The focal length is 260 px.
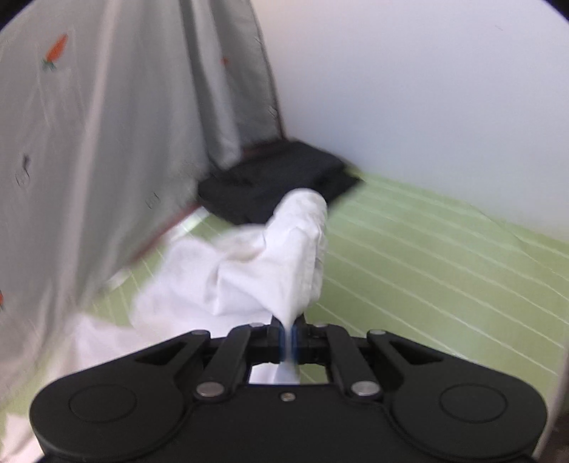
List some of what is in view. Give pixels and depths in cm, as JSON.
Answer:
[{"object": "folded black garment", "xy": [277, 177], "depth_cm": 48.0}]

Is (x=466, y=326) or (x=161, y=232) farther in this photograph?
(x=161, y=232)

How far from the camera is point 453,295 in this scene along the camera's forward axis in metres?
0.284

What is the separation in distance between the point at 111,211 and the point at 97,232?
5.2cm

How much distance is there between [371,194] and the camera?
1.541ft

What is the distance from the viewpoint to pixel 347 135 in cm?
48.8

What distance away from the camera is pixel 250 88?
0.526m

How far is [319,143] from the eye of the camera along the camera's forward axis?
1.846ft

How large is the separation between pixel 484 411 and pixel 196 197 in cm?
58.6

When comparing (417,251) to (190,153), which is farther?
(190,153)

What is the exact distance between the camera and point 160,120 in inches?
16.92

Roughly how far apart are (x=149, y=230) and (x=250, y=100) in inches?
14.52

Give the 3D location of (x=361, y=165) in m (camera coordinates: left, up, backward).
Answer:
(-0.143, 0.154, -0.512)

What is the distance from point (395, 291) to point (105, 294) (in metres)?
0.553

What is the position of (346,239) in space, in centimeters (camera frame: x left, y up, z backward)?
(-8.5, 0.1, -40.2)

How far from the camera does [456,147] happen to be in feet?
1.084

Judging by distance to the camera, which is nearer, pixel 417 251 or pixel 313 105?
pixel 417 251

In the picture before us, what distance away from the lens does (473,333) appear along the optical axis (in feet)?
0.793
